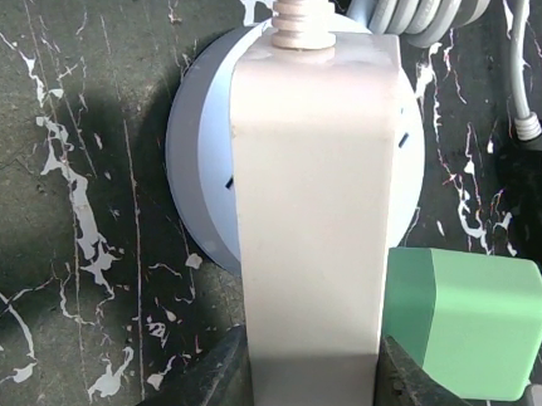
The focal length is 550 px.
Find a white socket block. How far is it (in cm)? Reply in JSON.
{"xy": [315, 99], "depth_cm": 9.3}
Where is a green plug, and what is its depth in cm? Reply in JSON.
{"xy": [467, 301], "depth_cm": 14.5}
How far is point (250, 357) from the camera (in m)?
0.127
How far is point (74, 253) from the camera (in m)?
0.189
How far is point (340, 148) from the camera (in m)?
0.096
